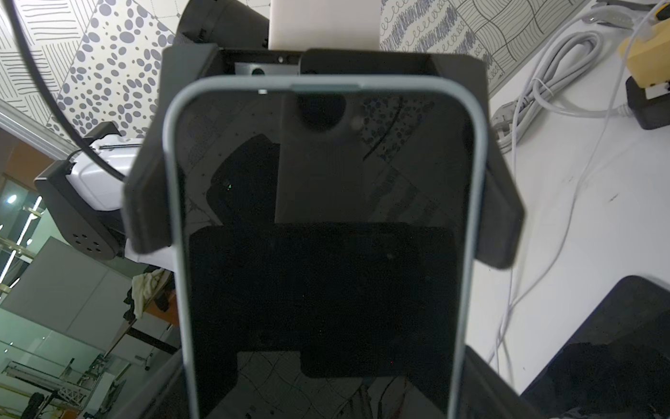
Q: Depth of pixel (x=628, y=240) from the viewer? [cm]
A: Somewhere near 30.3cm.
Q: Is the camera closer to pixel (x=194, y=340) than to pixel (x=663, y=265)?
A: yes
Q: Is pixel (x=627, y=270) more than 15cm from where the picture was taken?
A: yes
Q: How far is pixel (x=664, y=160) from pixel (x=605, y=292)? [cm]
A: 13.1cm
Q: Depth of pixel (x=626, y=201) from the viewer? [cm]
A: It's about 31.9cm away.
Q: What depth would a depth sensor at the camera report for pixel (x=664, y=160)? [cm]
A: Roughly 31.0cm.
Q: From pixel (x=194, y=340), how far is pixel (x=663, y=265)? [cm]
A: I get 35.6cm.
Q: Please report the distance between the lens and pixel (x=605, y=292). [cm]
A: Roughly 29.8cm.
